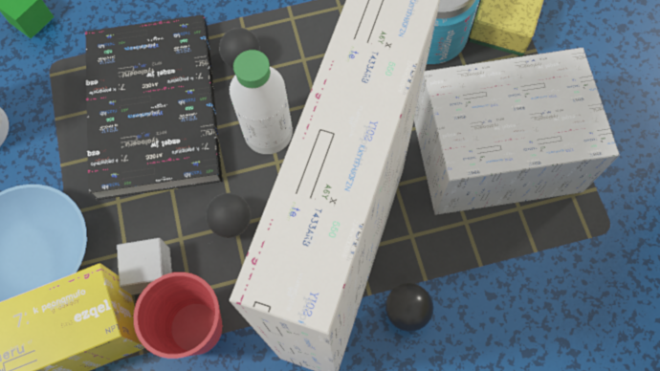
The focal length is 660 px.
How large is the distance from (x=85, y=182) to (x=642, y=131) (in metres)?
0.565

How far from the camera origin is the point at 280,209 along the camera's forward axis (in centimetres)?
34.9

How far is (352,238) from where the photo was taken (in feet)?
1.124

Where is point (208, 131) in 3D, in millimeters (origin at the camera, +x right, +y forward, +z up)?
(-122, 657, 54)

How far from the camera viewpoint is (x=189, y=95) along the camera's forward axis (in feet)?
2.203

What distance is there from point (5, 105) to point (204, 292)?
32.2cm

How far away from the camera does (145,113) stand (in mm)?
665

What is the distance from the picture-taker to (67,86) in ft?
2.307

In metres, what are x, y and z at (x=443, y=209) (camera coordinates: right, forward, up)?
(0.108, 0.632, -0.023)

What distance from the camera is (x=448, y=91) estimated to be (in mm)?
586

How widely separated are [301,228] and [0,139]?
469mm

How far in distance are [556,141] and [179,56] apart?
38.4 cm

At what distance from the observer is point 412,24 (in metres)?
0.387

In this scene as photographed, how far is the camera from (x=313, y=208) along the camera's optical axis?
349 mm

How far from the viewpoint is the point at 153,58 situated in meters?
0.688

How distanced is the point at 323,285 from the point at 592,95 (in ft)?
1.194

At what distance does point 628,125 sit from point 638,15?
0.135 m

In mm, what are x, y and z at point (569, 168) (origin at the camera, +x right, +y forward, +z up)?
(208, 575, 15)
